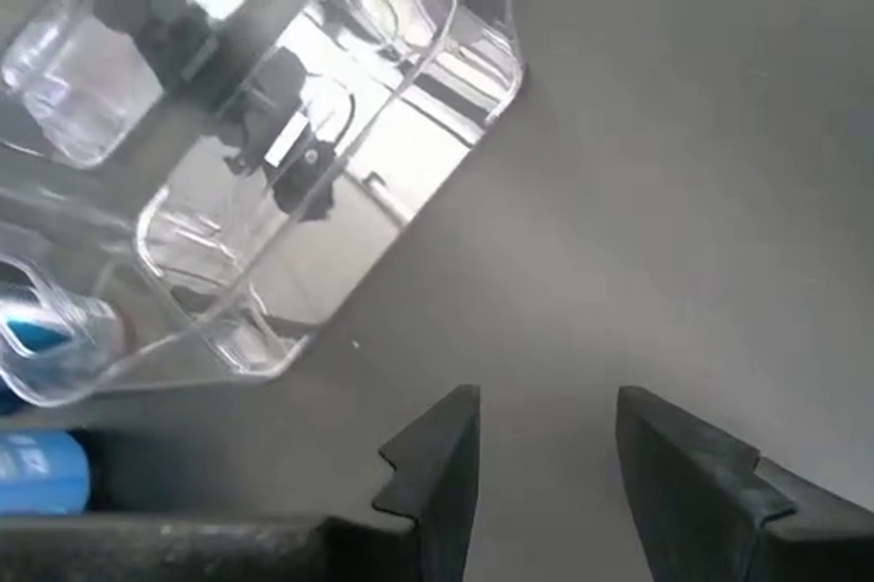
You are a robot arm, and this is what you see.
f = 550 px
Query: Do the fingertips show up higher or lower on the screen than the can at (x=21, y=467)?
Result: The fingertips are higher in the shot.
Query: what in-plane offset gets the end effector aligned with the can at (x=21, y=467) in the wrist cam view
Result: Move the gripper 25.0cm left and 11.5cm down.
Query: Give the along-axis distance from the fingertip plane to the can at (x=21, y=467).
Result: That'd be 13.1cm.
